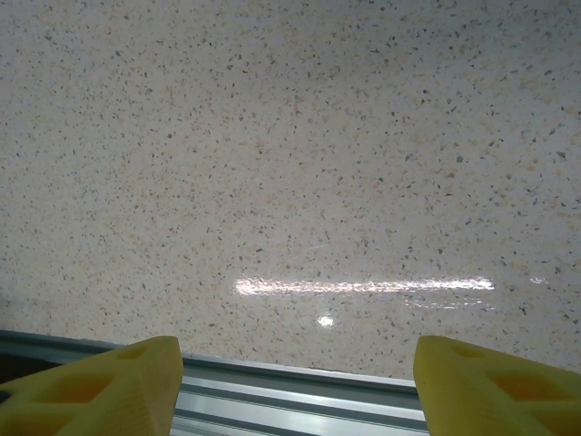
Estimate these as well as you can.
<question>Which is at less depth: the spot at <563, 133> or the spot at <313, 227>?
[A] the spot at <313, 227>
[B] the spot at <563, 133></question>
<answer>[B] the spot at <563, 133></answer>
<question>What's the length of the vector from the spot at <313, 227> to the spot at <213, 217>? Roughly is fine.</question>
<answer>3 inches.</answer>
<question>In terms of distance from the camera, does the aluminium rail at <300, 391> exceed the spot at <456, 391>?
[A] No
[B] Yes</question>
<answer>[B] Yes</answer>
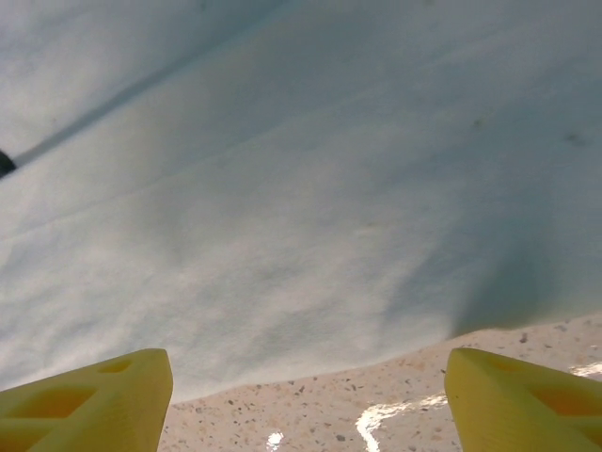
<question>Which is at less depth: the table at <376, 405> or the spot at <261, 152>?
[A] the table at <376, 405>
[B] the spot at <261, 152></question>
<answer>[B] the spot at <261, 152></answer>
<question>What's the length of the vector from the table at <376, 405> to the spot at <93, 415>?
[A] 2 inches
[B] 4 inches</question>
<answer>[B] 4 inches</answer>
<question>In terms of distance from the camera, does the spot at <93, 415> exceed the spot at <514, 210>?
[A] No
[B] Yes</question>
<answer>[A] No</answer>
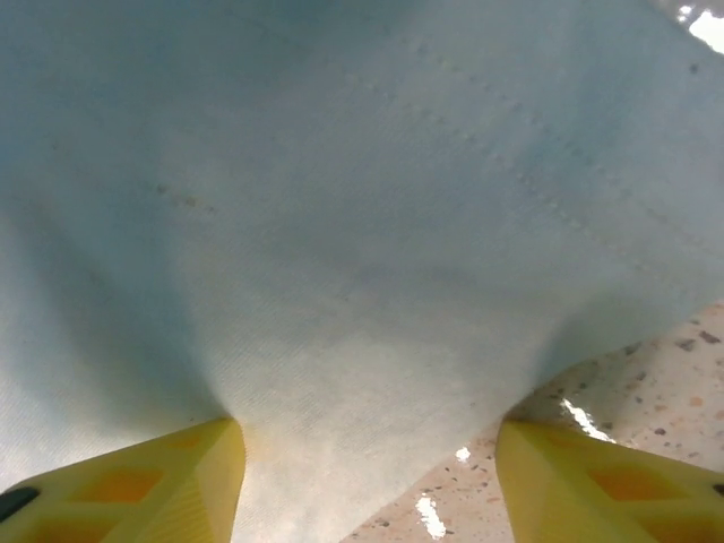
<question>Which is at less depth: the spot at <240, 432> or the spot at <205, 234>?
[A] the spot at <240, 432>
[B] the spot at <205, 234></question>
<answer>[B] the spot at <205, 234></answer>
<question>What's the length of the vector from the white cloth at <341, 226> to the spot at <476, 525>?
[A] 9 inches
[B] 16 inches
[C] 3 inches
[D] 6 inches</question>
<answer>[C] 3 inches</answer>
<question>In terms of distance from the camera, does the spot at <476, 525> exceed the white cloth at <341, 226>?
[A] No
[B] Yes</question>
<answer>[B] Yes</answer>
